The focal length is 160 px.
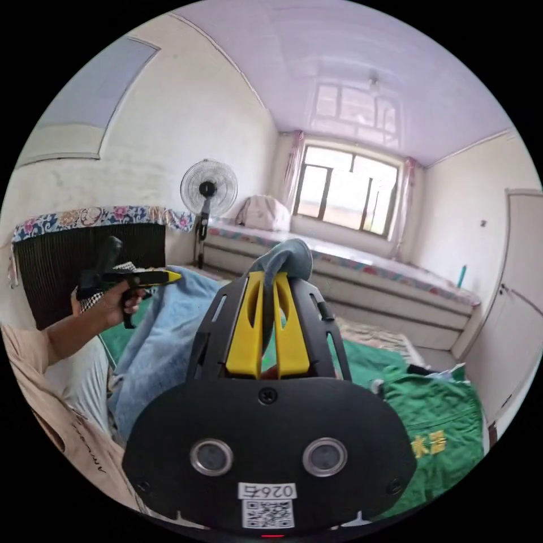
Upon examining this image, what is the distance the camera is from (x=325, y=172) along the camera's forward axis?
3735 millimetres

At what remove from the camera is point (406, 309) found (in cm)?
160.2

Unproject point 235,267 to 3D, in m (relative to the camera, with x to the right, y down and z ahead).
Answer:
(-0.522, -0.107, 2.081)

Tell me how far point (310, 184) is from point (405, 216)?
2735mm

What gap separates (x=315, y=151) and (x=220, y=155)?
2954 millimetres

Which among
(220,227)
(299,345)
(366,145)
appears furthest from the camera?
(366,145)

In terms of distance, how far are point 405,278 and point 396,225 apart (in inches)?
115.45

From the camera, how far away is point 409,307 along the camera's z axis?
62.69 inches

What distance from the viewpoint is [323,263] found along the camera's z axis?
174.4 cm

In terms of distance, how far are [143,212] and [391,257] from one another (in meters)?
4.99

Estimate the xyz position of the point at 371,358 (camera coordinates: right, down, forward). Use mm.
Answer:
(604, 513, 816)

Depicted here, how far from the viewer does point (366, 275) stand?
1644 mm

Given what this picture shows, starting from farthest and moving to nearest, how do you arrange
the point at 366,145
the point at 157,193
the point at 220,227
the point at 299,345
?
the point at 366,145, the point at 220,227, the point at 157,193, the point at 299,345

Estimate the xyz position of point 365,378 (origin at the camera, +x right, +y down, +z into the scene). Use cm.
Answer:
(49.4, 55.3, 68.2)

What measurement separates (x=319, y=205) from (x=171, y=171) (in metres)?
3.65

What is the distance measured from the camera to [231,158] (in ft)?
7.72

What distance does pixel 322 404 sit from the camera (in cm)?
4.2

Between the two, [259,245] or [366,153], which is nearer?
[259,245]

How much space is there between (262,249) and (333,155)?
383.1 centimetres

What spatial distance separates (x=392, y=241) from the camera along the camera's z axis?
356.5 cm

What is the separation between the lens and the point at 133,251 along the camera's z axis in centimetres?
121.2

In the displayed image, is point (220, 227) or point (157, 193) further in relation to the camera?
point (220, 227)

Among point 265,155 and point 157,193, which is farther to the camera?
point 265,155
